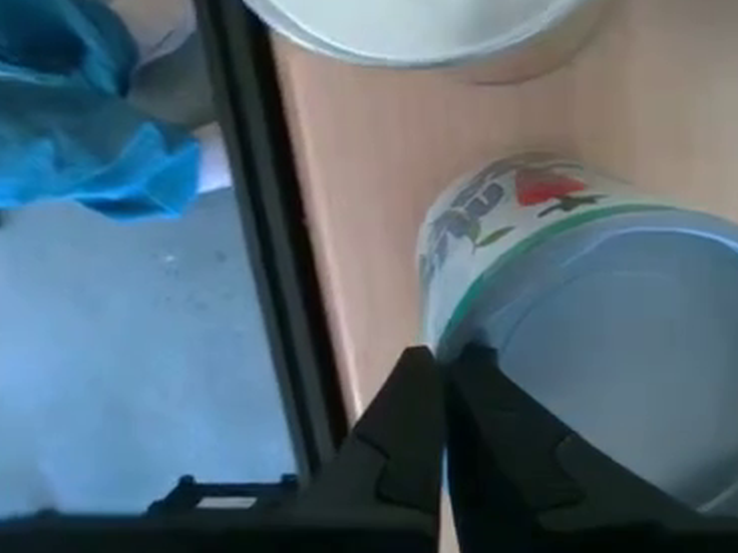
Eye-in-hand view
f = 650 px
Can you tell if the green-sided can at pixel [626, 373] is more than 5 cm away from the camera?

yes

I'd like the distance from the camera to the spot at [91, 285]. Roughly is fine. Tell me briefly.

It's about 126 cm away.

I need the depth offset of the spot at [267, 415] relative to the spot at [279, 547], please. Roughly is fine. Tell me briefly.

By about 117 cm.

